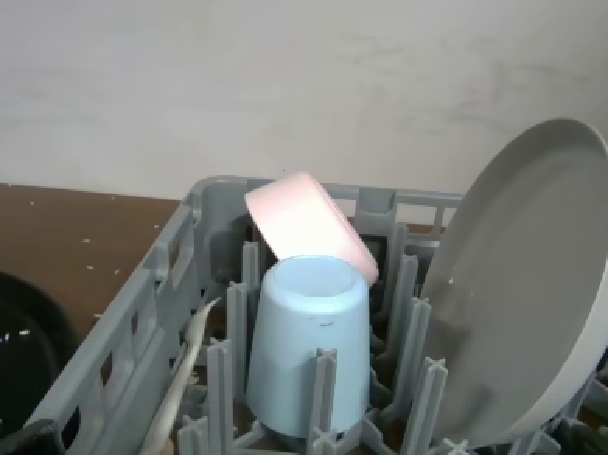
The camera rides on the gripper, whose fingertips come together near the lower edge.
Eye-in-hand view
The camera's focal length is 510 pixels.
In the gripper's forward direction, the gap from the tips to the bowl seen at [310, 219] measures 24.5 centimeters.
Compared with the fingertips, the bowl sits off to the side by 0.2 centimeters to the right.
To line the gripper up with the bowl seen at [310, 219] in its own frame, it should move 0.2 centimeters to the right and 4.1 centimeters down.
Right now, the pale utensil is 23.7 centimeters from the gripper tips.
